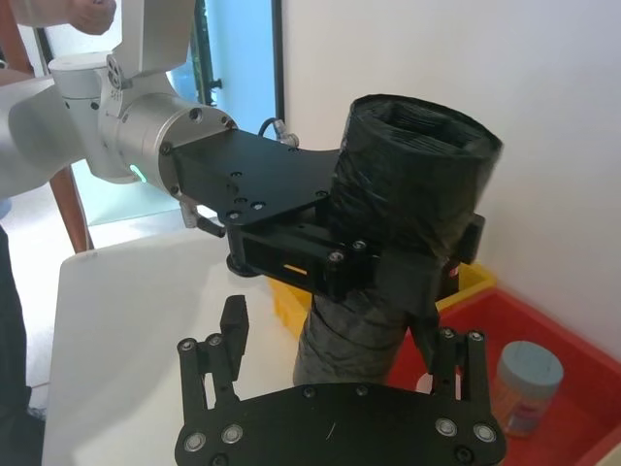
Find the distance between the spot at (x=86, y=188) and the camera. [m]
approximately 2.229 m
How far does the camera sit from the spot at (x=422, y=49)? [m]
approximately 0.491 m
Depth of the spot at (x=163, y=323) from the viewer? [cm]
approximately 50.2 cm
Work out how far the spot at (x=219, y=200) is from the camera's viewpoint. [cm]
approximately 18.5 cm
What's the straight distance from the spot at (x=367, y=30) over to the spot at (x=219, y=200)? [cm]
approximately 50.7 cm
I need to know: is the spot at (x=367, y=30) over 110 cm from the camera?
no
